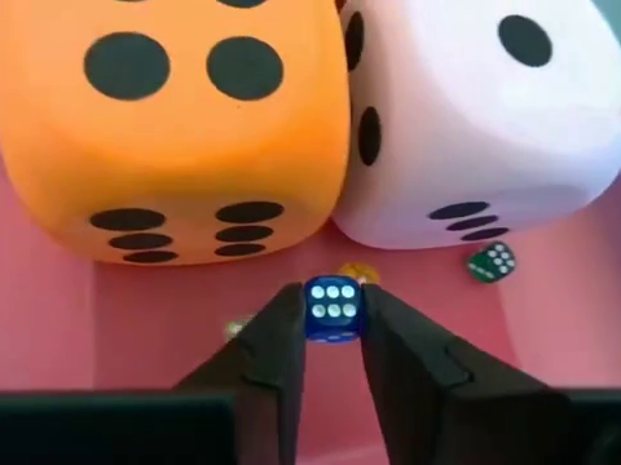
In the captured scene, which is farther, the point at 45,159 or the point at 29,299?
the point at 29,299

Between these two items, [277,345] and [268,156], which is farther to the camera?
[268,156]

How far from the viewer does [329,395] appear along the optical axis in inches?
6.02

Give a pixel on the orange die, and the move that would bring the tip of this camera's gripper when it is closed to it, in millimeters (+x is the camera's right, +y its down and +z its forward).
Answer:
(176, 123), offset (-35, -41, -22)

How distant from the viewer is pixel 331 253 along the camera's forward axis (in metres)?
0.170

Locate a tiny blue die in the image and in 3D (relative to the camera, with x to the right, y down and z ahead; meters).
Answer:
(333,300), at (0.005, 0.016, 0.099)

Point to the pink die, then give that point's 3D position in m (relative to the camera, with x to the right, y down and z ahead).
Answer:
[480, 116], at (0.044, -0.030, 0.111)

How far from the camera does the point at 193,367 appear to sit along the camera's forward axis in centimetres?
14.6

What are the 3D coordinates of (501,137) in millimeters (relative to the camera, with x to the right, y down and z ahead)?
(50, -25, 111)

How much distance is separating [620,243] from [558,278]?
4.3 centimetres

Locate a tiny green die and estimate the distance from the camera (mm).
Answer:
(490,262), 178 mm

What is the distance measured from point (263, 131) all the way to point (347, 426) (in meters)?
0.113

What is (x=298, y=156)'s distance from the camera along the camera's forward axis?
96 millimetres

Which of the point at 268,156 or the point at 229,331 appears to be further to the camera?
the point at 229,331

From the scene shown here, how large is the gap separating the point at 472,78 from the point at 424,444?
0.299 ft

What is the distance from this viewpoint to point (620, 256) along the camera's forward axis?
0.204m

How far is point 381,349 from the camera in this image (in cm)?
8.7

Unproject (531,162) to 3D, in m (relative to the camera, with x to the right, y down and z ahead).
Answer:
(0.058, -0.019, 0.112)

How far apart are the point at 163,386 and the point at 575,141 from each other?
147 millimetres

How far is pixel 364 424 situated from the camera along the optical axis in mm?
153

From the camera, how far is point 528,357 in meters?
0.177
